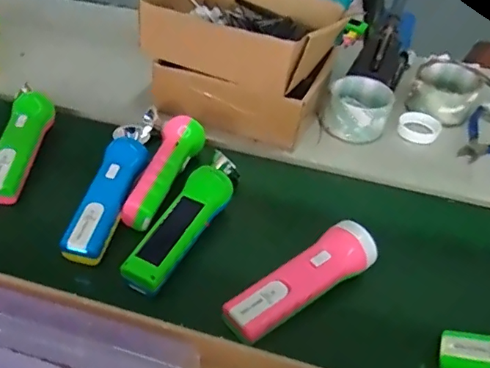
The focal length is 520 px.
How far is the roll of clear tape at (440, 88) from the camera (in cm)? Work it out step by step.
Endpoints: (413, 77), (475, 105)
True span ≈ 9.3 cm
Apparent span = √((475 − 413)² + (105 − 77)²) = 68 px
Distance from the camera = focal length × true span ÷ apparent span = 520 × 9.3 ÷ 68 = 71.1 cm
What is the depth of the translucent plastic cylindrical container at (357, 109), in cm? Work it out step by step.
Endpoints: (366, 76), (346, 142)
True span ≈ 9.1 cm
Apparent span = √((366 − 346)² + (142 − 76)²) = 69 px
Distance from the camera = focal length × true span ÷ apparent span = 520 × 9.1 ÷ 69 = 68.6 cm
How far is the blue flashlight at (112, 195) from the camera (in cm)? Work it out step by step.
Endpoints: (151, 107), (75, 262)
True span ≈ 19.4 cm
Apparent span = √((151 − 75)² + (262 − 107)²) = 173 px
Distance from the camera = focal length × true span ÷ apparent span = 520 × 19.4 ÷ 173 = 58.3 cm
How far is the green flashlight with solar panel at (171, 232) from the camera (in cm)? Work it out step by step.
Endpoints: (231, 161), (131, 287)
True span ≈ 17.2 cm
Apparent span = √((231 − 131)² + (287 − 161)²) = 161 px
Distance from the camera = focal length × true span ÷ apparent span = 520 × 17.2 ÷ 161 = 55.6 cm
